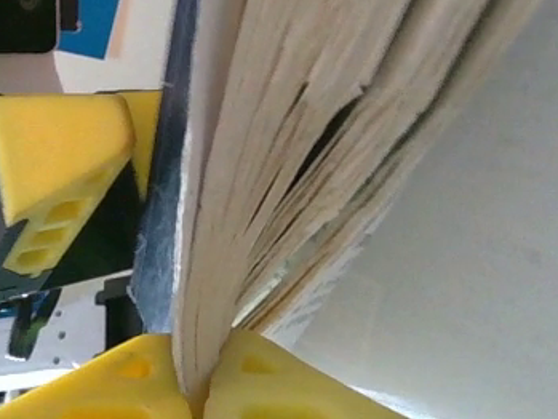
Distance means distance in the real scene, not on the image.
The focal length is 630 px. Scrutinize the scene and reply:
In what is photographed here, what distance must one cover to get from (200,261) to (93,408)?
0.068ft

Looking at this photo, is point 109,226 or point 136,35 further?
point 136,35

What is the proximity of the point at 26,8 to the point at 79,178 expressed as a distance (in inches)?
3.93

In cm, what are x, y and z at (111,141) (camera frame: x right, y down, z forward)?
(-4.3, -1.7, 15.5)

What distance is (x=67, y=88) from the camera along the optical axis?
661mm

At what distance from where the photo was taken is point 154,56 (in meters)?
0.687

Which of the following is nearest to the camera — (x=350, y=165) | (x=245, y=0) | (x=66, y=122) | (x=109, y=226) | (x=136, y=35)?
(x=245, y=0)

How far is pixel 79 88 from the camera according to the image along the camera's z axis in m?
0.666

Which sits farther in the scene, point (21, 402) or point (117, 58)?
point (117, 58)

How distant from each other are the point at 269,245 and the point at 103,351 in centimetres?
38.5

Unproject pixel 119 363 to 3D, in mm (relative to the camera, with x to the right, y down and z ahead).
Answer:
(-21, 20, 81)

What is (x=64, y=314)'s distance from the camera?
0.456m

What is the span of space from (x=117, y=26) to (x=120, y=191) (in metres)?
0.484

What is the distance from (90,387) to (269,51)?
45 millimetres

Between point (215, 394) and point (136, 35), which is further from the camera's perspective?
point (136, 35)

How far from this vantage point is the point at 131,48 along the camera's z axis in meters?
0.671

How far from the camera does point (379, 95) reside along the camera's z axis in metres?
0.082

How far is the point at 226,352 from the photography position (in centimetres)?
8.6

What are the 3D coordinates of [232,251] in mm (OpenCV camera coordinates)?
(-6, 5, 77)

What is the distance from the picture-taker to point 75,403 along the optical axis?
2.83 inches

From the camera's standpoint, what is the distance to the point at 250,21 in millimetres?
65

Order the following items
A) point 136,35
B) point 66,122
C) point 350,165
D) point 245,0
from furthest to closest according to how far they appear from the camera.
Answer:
point 136,35, point 66,122, point 350,165, point 245,0
